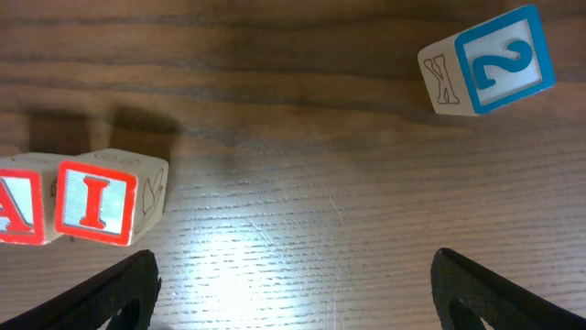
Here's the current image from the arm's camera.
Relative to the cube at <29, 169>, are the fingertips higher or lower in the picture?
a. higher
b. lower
b
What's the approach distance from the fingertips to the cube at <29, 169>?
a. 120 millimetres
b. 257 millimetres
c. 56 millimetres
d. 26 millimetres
d
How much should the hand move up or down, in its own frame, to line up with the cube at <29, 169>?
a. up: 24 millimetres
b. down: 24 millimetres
a
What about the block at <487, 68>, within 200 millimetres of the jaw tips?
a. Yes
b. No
a
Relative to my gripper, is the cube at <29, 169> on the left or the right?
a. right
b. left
b
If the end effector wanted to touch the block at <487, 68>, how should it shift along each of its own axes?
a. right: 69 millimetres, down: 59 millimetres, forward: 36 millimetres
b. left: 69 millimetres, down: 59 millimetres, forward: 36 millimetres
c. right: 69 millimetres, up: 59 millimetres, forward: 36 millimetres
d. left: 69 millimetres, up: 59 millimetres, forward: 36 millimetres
c
